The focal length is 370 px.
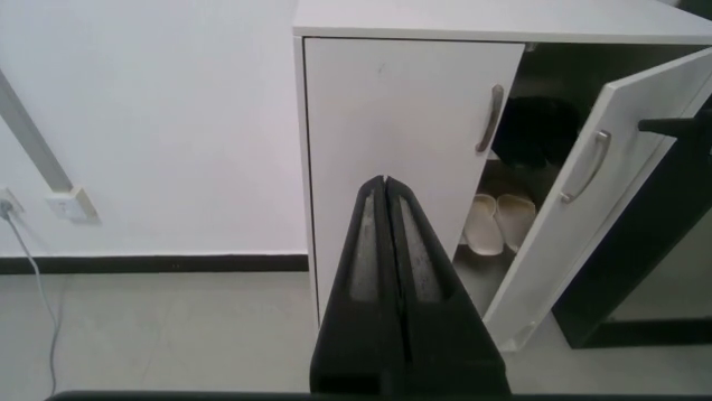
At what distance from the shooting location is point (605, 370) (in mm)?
839

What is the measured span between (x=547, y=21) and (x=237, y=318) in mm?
827

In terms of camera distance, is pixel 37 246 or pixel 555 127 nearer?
pixel 555 127

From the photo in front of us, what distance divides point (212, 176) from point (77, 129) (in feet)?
0.804

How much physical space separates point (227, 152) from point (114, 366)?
1.742ft

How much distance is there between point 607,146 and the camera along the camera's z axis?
1.279ft

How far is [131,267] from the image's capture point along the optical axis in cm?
90.7

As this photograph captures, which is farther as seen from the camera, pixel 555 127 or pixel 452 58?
pixel 555 127

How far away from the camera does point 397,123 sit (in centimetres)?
41.4

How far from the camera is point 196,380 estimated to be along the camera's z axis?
76.9 centimetres

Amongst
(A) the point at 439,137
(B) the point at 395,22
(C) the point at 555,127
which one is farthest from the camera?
(C) the point at 555,127

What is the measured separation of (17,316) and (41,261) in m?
0.130

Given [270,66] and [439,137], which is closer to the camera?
[439,137]

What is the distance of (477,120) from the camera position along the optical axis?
0.421 meters

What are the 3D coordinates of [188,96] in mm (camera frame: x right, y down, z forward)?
(-294, -181, 641)

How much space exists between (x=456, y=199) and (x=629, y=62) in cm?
30.6

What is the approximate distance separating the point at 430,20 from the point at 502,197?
1.410ft

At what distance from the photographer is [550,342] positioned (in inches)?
34.45

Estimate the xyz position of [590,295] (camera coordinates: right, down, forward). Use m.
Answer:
(0.493, 0.199, 0.765)

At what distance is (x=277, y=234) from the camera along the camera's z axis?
0.875m

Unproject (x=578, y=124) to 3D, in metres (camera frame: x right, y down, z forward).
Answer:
(0.344, -0.117, 0.568)

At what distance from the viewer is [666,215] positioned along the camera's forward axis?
58.9 cm

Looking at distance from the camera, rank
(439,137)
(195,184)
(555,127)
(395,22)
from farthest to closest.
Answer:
(195,184)
(555,127)
(439,137)
(395,22)
